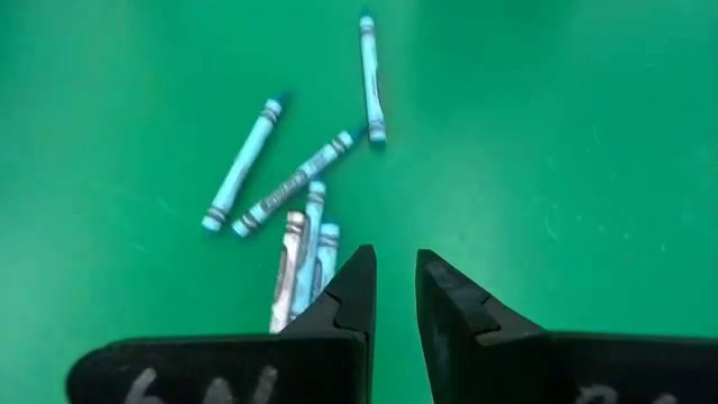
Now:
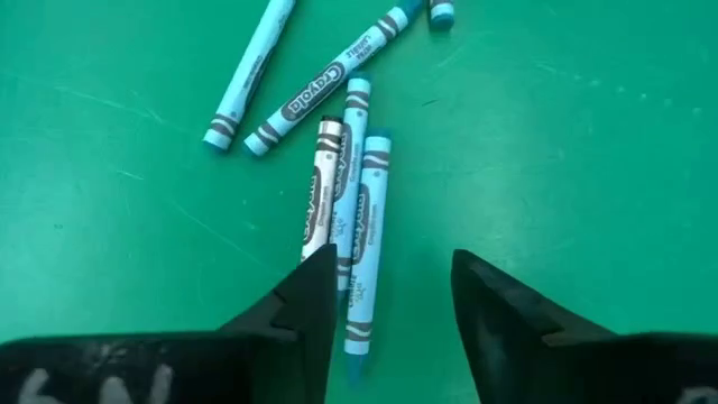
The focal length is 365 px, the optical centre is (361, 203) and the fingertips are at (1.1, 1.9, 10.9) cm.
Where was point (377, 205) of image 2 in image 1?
[328, 275]
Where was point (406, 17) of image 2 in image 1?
[351, 139]
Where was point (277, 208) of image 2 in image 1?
[254, 275]
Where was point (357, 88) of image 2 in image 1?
[315, 188]
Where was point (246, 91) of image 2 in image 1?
[234, 190]
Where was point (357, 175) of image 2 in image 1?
[314, 252]
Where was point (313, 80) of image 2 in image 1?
[283, 182]
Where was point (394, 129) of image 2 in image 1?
[342, 218]
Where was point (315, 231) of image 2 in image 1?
[282, 293]
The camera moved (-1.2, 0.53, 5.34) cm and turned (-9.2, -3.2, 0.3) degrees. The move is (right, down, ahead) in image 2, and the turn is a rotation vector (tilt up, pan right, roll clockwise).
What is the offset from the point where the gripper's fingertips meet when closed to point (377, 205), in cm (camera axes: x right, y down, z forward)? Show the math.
In image 1: (328, 275)
Lens distortion: small
With the camera's turn undone = (328, 275) rotated by (9.2, 3.2, -0.3) degrees = (349, 215)
Parallax in x = 349 - 377 = -28 px
Pixels from centre = 349 - 361 = -12 px
Depth = (focal length * move right - pixels from centre * move ahead) / parallax = (365 * (-1.2) - (-12) * 5.34) / (-28) = (-438 - (-64.08)) / (-28) = -373.92 / (-28) = 13.4 cm
Right of the camera = (x - centre x) * depth / focal length = (377 - 361) * 13.4 / 365 = 0.6 cm
Down from the camera = (y - centre y) * depth / focal length = (205 - 203) * 13.4 / 365 = 0.1 cm
Offset = (right, down, depth) - fingertips = (0.6, 0.1, 13.4) - (1.1, 1.9, 10.9) = (-0.5, -1.8, 2.5) cm
Would the fingertips close on that exact spot? no
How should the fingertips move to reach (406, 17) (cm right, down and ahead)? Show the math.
In image 1: (351, 139)
Lens distortion: small
With the camera's turn undone = (351, 139) rotated by (9.2, 3.2, -0.3) degrees = (371, 76)
Parallax in y = 76 - 17 = 59 px
Pixels from centre = 76 - 203 = -127 px
Depth = (focal length * move down - pixels from centre * move ahead) / parallax = (365 * 0.53 - (-127) * 5.34) / 59 = (193.45 - (-678.18)) / 59 = 871.63 / 59 = 14.8 cm
Right of the camera = (x - centre x) * depth / focal length = (406 - 361) * 14.8 / 365 = 1.8 cm
Down from the camera = (y - centre y) * depth / focal length = (17 - 203) * 14.8 / 365 = -7.5 cm
Offset = (right, down, depth) - fingertips = (1.8, -7.5, 14.8) - (1.1, 1.9, 10.9) = (0.7, -9.4, 3.9) cm
Would the fingertips close on that exact spot? no
